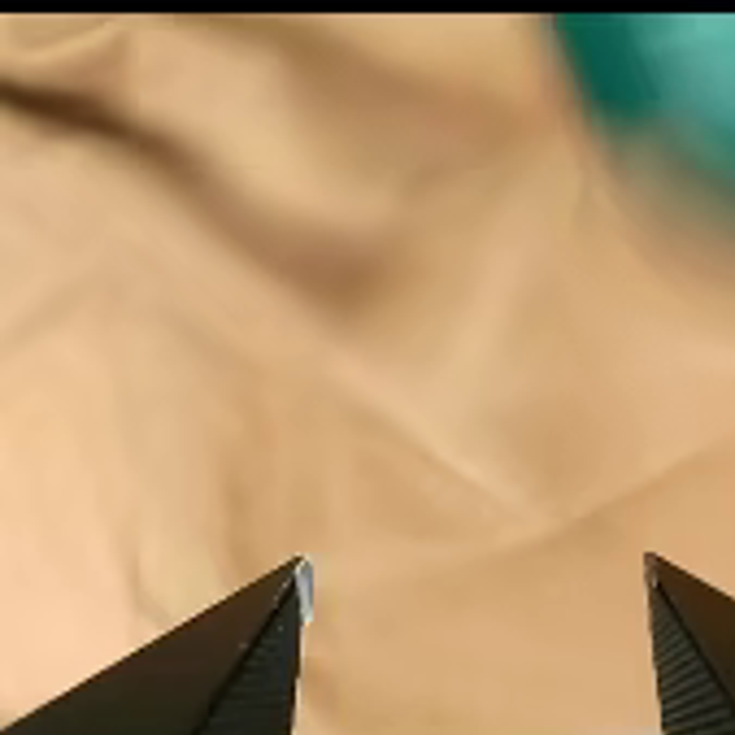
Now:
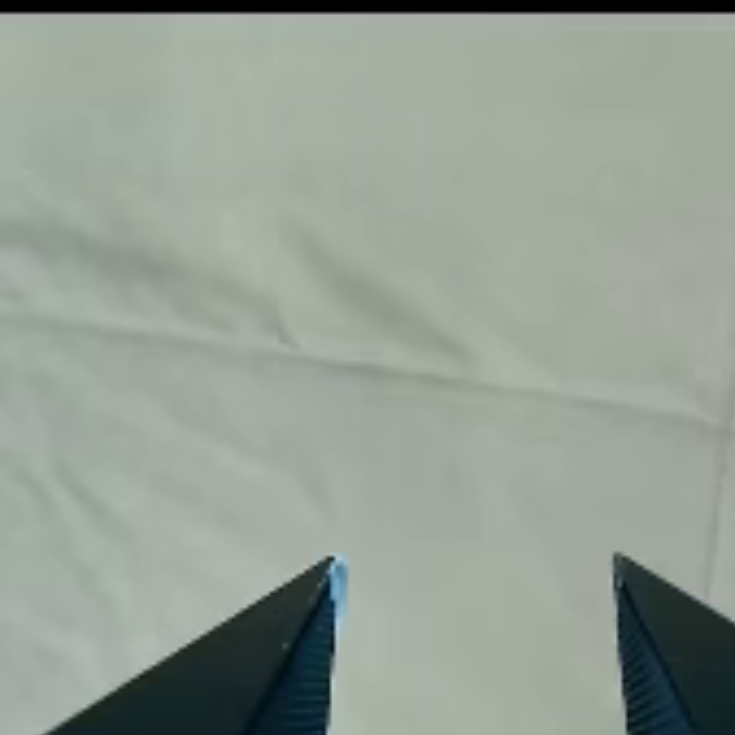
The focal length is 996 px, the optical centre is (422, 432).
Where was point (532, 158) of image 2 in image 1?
[479, 261]
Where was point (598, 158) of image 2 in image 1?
[538, 245]
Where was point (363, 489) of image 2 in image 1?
[422, 609]
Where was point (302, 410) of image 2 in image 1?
[348, 546]
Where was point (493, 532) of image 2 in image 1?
[552, 628]
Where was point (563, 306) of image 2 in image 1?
[549, 395]
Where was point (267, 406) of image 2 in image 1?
[318, 548]
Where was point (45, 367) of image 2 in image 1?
[134, 551]
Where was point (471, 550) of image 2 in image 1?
[538, 649]
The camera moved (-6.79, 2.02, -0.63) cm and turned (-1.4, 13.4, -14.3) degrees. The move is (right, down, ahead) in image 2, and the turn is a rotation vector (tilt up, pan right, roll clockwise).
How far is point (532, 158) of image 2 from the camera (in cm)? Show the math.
Match in image 1: (479, 261)
Lens distortion: small
With the camera's turn undone = (479, 261) rotated by (1.4, -13.4, 14.3) degrees = (291, 225)
Parallax in x = 291 - 532 = -241 px
Pixels from centre = 291 - 422 = -131 px
Depth = (focal length · move right - pixels from centre · move ahead) / parallax = (996 · (-6.79) - (-131) · (-0.63)) / (-241) = (-6762.84 - 82.53) / (-241) = -6845.37 / (-241) = 28.4 cm
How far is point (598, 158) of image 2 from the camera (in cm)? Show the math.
Match in image 1: (538, 245)
Lens distortion: small
With the camera's turn undone = (538, 245) rotated by (1.4, -13.4, 14.3) degrees = (352, 226)
Parallax in x = 352 - 598 = -246 px
Pixels from centre = 352 - 422 = -70 px
Depth = (focal length · move right - pixels from centre · move ahead) / parallax = (996 · (-6.79) - (-70) · (-0.63)) / (-246) = (-6762.84 - 44.1) / (-246) = -6806.94 / (-246) = 27.7 cm
